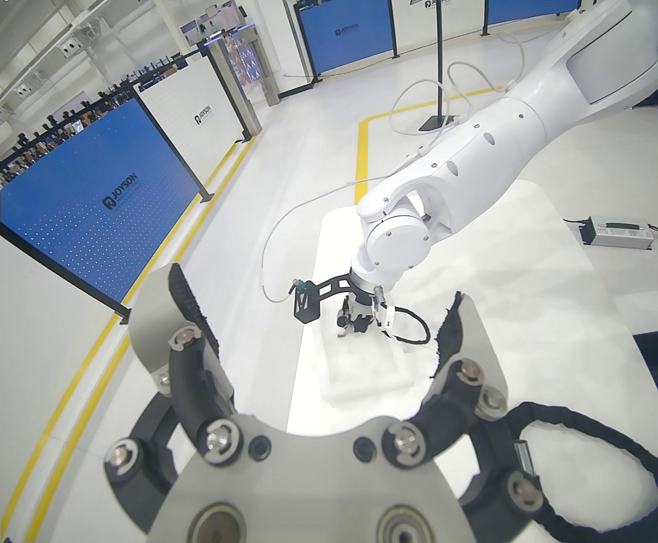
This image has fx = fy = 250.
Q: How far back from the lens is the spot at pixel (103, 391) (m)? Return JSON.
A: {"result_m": 1.477}
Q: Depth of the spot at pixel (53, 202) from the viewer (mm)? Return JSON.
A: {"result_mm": 1425}
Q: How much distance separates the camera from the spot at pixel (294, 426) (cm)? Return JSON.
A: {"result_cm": 44.8}
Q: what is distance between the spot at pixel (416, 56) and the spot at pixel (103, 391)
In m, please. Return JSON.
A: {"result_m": 5.529}
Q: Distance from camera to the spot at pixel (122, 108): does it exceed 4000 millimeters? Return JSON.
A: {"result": false}
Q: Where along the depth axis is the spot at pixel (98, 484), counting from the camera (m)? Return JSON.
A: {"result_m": 1.093}
